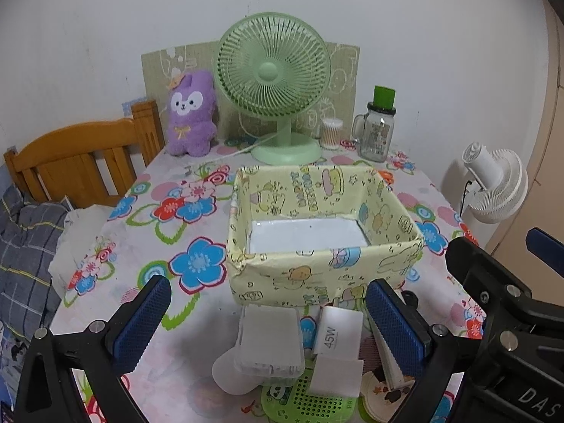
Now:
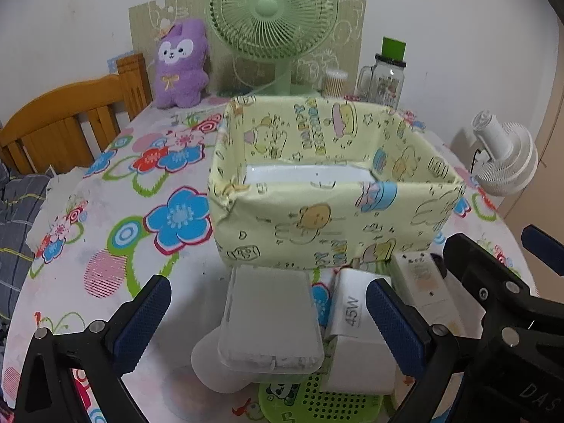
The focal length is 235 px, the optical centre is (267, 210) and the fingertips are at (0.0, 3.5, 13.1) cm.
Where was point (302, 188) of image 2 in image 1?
[290, 256]
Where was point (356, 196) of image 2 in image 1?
[329, 259]
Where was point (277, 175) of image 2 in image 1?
[278, 228]
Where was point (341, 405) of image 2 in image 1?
[322, 406]
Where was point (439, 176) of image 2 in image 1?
[406, 232]
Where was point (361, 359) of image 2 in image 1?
[335, 371]
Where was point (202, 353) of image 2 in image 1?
[220, 366]
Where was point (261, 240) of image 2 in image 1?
[263, 287]
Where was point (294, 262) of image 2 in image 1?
[288, 301]
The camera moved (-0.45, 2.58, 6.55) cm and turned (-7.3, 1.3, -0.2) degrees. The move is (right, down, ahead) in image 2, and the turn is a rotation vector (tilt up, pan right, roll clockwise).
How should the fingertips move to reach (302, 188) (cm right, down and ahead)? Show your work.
Same point in image 1: (290, 256)
Lens distortion: small
Without the rotation = (290, 256) rotated by (7.3, -1.3, 0.2) degrees = (284, 226)
Shift in y = 226 - 188 = 38 px
Pixels from centre = 226 - 210 = 16 px
Depth = (focal length × move down - pixels from centre × move ahead) / shift = (235 × 2.58 - 16 × 6.55) / 38 = (606.3 - 104.8) / 38 = 501.5 / 38 = 13.2 cm
Right of the camera = (x - centre x) × depth / focal length = (302 - 267) × 13.2 / 235 = 2.0 cm
Down from the camera = (y - centre y) × depth / focal length = (188 - 210) × 13.2 / 235 = -1.2 cm
Offset = (right, down, depth) - fingertips = (2.0, -1.2, 13.2) - (0.0, 3.5, 13.1) = (2.0, -4.7, 0.1) cm
Would the fingertips close on that exact spot? no
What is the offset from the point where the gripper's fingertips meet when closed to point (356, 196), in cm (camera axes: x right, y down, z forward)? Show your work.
Same point in image 1: (329, 259)
Lens distortion: small
Without the rotation = (329, 259) rotated by (7.3, -1.3, 0.2) degrees = (322, 228)
Shift in x = 322 - 356 = -34 px
Pixels from centre = 322 - 267 = 55 px
Depth = (focal length × move right - pixels from centre × move ahead) / shift = (235 × (-0.45) - 55 × 6.55) / (-34) = (-105.75 - 360.25) / (-34) = -466 / (-34) = 13.7 cm
Right of the camera ≈ 5.5 cm
Down from the camera ≈ -0.8 cm
Offset = (right, down, depth) - fingertips = (5.5, -0.8, 13.7) - (0.0, 3.5, 13.1) = (5.5, -4.3, 0.6) cm
Would the fingertips close on that exact spot? no
